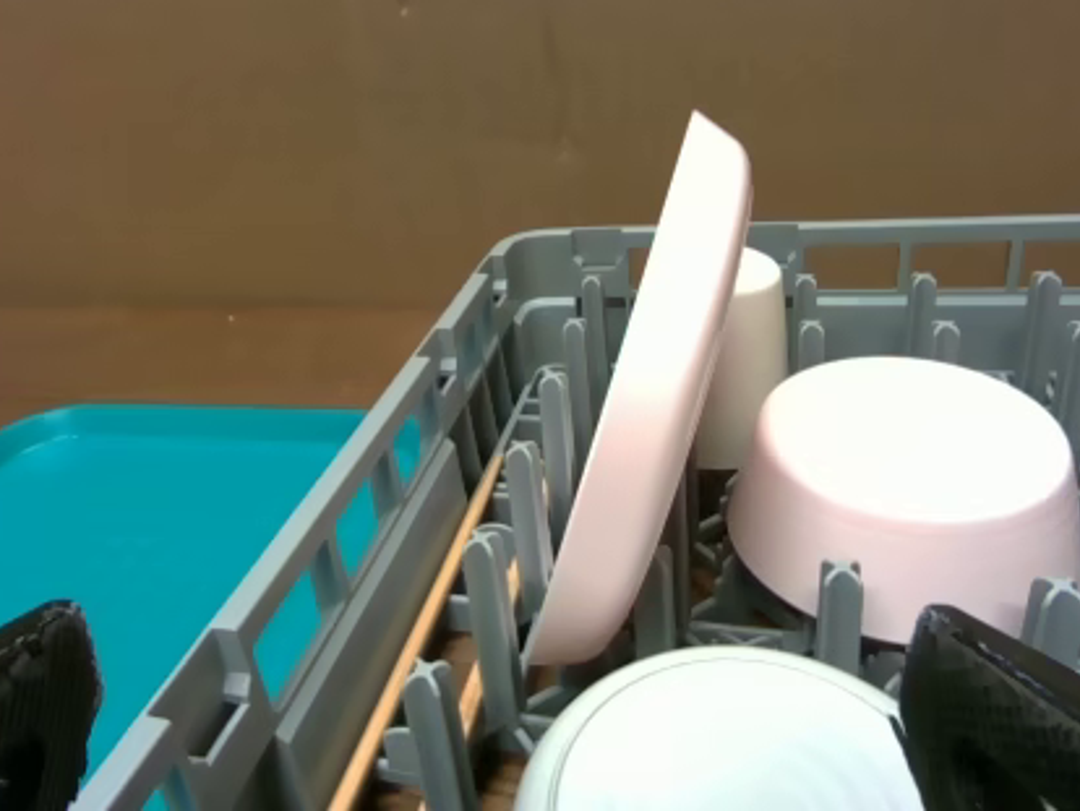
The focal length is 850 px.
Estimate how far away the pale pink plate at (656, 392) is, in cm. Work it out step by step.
Real size ≈ 2.3 cm
Opposite edges: (611, 386), (698, 413)
Size in the image = sqrt((698 - 611)^2 + (413 - 386)^2) = 91 px
Distance from the camera = focal length * real size / size in the image = 850 * 2.3 / 91 = 21.5 cm
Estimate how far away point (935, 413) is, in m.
0.285
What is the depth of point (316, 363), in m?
0.610
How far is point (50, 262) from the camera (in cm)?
78.6
